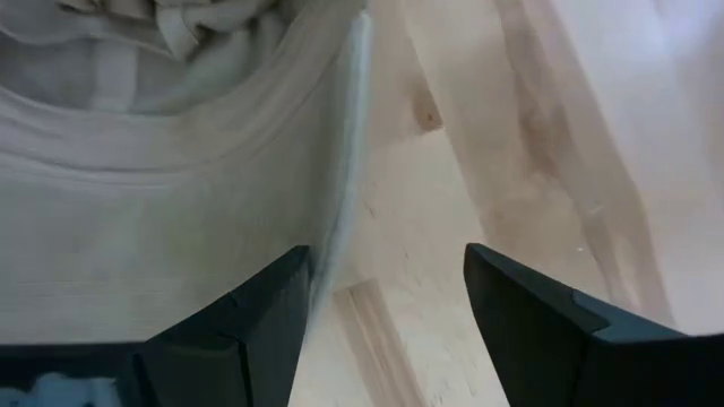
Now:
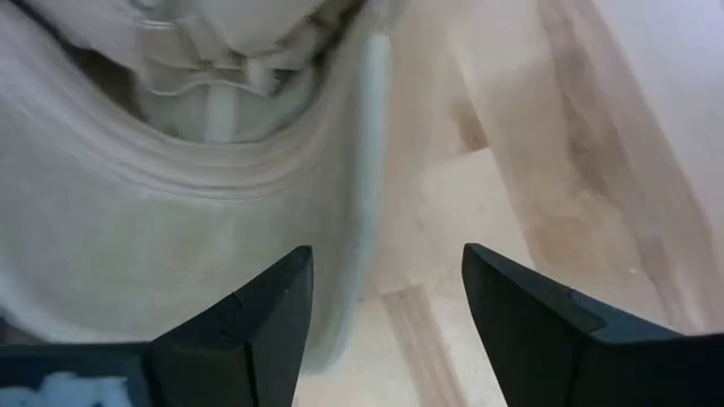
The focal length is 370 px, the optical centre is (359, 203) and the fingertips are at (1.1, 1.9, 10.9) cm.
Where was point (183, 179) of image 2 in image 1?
[60, 156]
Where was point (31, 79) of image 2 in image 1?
out of view
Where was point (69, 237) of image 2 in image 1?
out of view
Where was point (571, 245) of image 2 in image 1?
[526, 227]
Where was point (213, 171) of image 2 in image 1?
[105, 147]
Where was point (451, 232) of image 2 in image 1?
[406, 218]
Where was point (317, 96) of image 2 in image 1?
[255, 66]
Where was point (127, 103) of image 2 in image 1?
out of view
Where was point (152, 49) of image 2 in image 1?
out of view
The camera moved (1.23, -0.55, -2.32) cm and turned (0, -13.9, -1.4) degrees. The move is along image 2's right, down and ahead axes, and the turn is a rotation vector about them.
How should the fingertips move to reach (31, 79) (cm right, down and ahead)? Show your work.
In image 1: out of view, so can't triangulate
Depth by eye: about 14.0 cm
Right of the camera: about -12.6 cm
Down from the camera: about -4.7 cm
Offset = (right, down, depth) - fingertips = (-12.6, -4.7, 14.0) - (1.1, 1.9, 10.9) = (-13.7, -6.6, 3.1) cm
Between the fingers? no
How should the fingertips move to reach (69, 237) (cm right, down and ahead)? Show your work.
In image 1: out of view, so can't triangulate
Depth by eye: about 15.2 cm
Right of the camera: about -12.1 cm
Down from the camera: about 1.5 cm
Offset = (right, down, depth) - fingertips = (-12.1, 1.5, 15.2) - (1.1, 1.9, 10.9) = (-13.2, -0.4, 4.3) cm
Between the fingers? no
